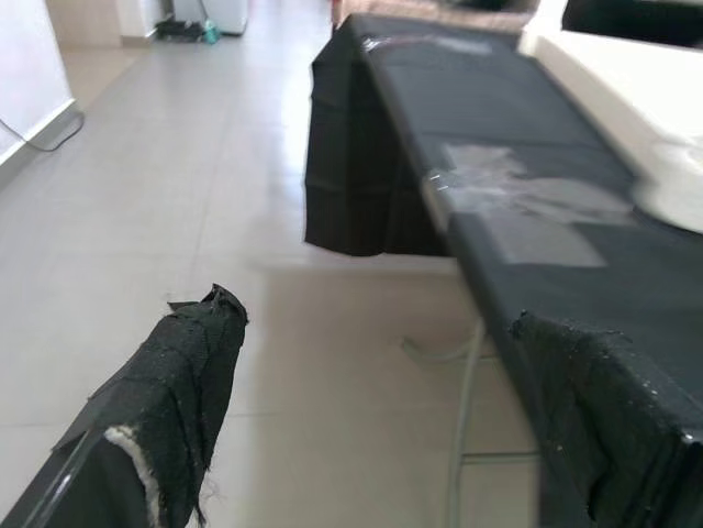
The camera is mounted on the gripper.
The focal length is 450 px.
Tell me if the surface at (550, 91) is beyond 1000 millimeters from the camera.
No.

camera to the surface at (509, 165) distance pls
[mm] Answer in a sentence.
I'd say 358 millimeters.

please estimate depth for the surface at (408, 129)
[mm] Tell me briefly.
Maybe 403 millimeters.

